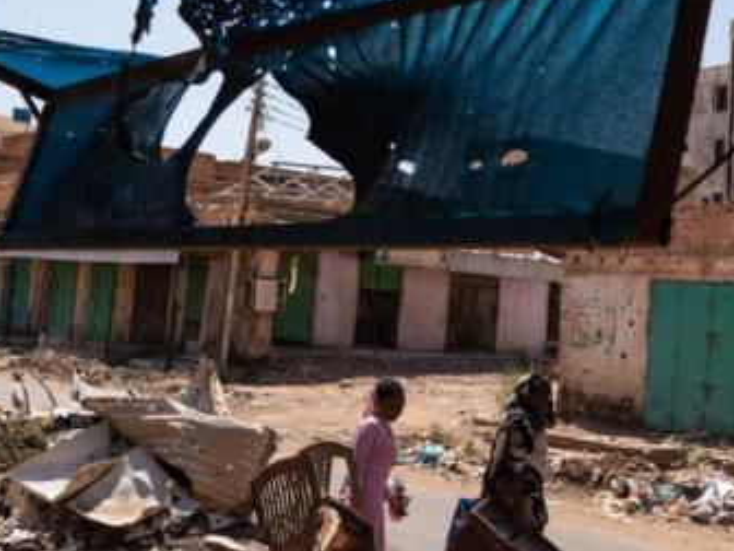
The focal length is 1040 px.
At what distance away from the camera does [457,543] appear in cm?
662

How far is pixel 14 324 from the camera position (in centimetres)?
3720

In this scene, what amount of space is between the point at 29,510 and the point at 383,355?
2255 cm

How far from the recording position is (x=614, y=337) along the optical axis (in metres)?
17.7

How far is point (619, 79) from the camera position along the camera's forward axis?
2.86 meters

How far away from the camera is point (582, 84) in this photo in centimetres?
300

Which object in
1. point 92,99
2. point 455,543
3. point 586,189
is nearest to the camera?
point 586,189

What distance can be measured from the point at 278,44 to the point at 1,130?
77211 millimetres

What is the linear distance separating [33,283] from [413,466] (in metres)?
25.0

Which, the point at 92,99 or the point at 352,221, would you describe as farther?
the point at 92,99

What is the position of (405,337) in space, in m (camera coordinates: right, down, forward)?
(1.22, 1.90, 32.30)

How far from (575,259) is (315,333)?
12.7 m

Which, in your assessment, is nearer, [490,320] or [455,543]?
[455,543]

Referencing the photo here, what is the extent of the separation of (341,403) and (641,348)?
6.60m

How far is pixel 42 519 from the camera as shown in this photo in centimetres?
807

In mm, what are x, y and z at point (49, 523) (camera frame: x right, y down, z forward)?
(-2281, 1787, 8041)

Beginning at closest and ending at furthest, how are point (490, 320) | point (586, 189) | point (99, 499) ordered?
point (586, 189)
point (99, 499)
point (490, 320)

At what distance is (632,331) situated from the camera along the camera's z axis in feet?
57.0

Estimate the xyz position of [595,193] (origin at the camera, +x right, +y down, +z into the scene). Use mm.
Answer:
(630, -225, 2811)

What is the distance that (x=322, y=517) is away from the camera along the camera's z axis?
5.92 m

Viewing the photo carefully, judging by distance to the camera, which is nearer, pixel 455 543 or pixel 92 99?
pixel 92 99

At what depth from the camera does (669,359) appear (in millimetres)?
16710

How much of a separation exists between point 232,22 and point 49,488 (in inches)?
190
